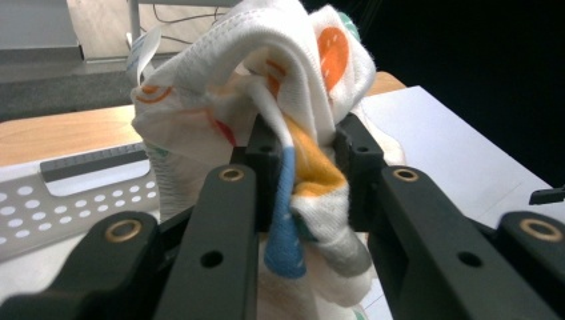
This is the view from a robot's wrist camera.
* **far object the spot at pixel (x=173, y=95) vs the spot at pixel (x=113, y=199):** The spot at pixel (x=113, y=199).
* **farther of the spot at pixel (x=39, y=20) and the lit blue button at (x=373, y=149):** Not found.
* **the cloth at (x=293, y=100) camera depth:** 9.4 centimetres.
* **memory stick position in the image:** No memory stick visible.
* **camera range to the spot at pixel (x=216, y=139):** 11.0 centimetres.
